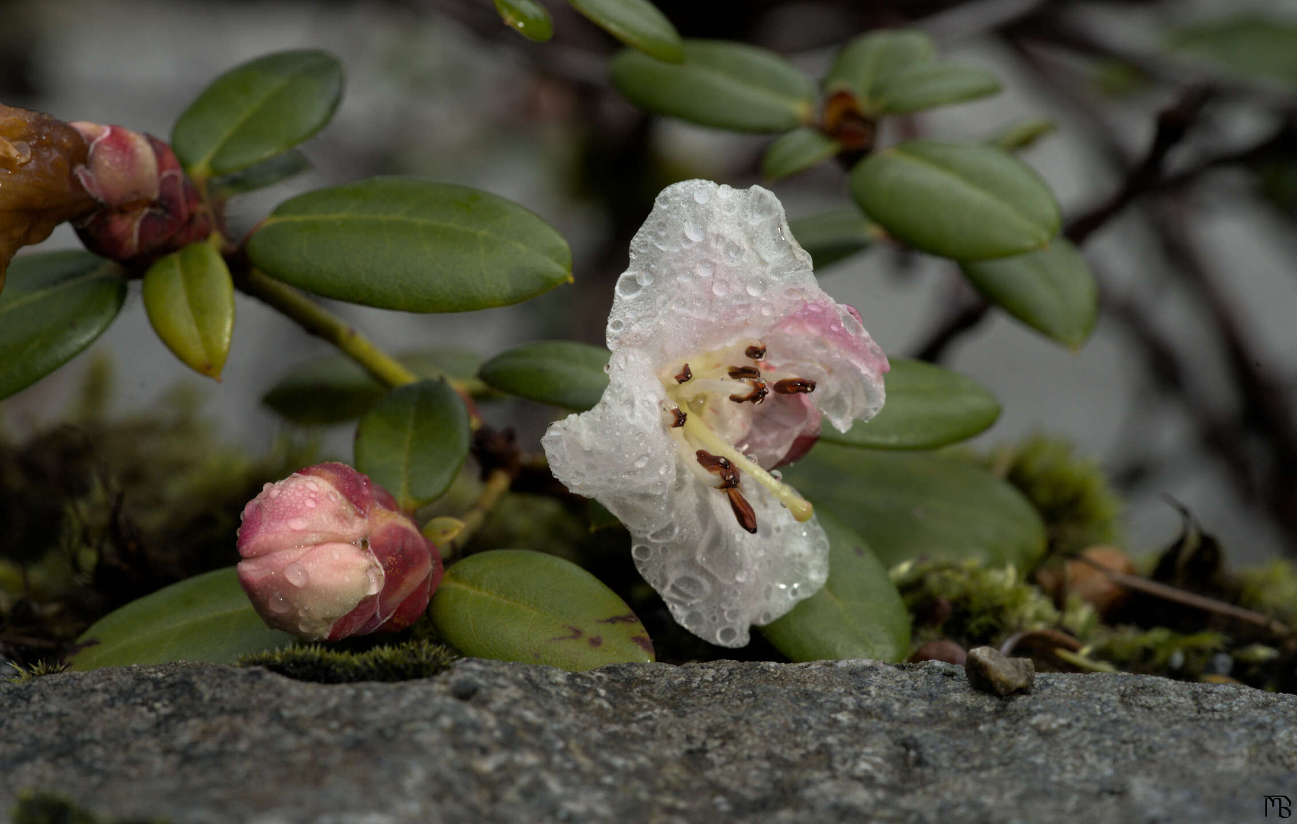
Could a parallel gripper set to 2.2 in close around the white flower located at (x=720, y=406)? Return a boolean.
True
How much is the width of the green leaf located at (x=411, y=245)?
Roughly 0.5 in.
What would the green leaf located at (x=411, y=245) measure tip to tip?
Roughly 1.2 in.
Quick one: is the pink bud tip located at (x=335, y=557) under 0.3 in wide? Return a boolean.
False
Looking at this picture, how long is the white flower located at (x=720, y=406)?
Roughly 1.7 in.
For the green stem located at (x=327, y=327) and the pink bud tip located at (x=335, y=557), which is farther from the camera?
The green stem.
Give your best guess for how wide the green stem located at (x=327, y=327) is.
Roughly 0.1 in.
